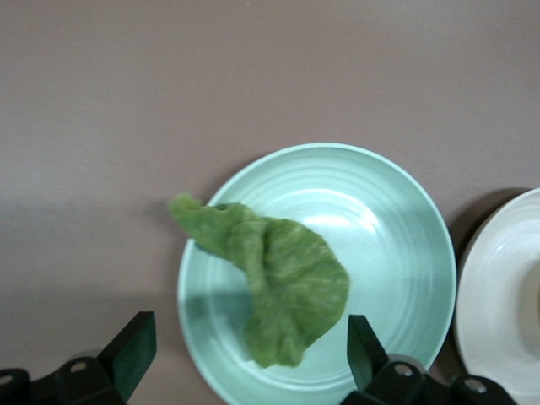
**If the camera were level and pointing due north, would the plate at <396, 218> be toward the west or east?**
east

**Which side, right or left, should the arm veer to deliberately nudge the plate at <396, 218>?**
right

